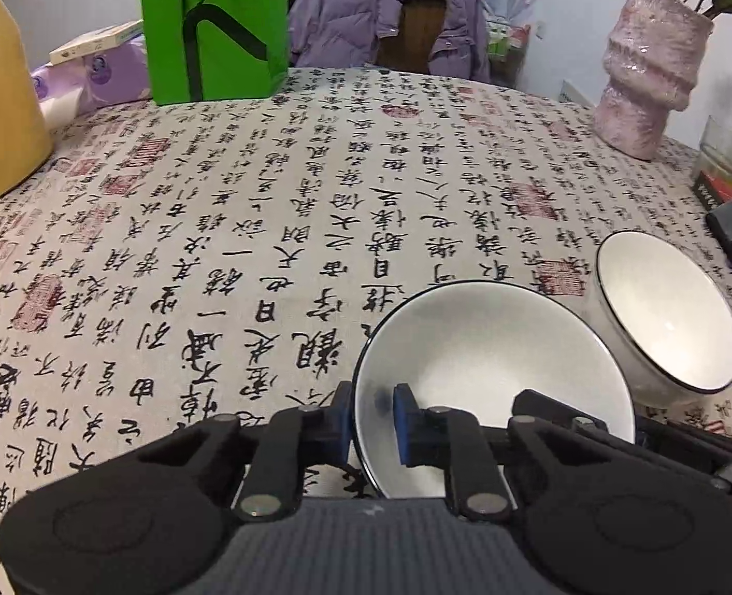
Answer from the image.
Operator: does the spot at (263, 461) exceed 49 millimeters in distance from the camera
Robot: Yes
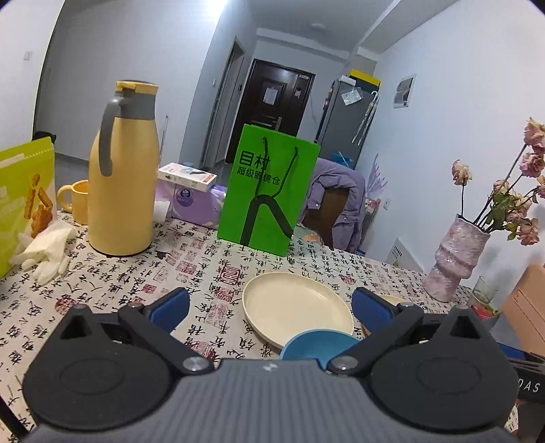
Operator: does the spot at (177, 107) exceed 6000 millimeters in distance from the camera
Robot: No
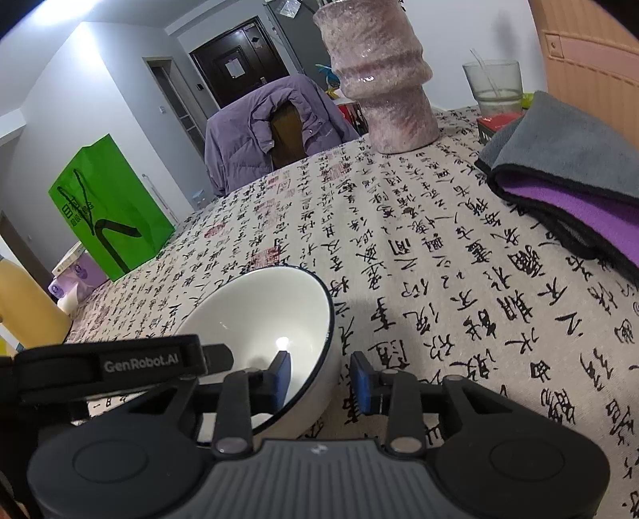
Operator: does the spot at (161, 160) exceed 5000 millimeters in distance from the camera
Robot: No
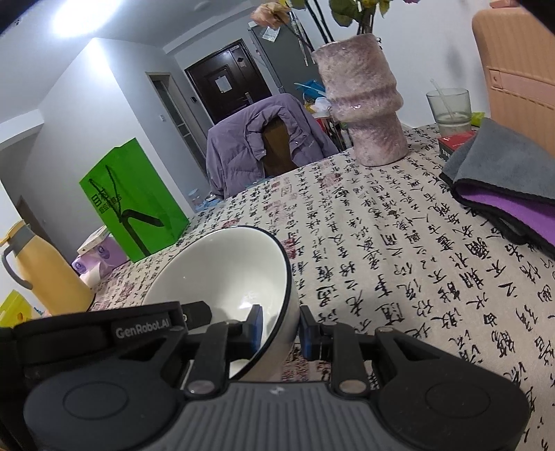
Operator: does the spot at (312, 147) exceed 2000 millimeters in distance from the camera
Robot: No
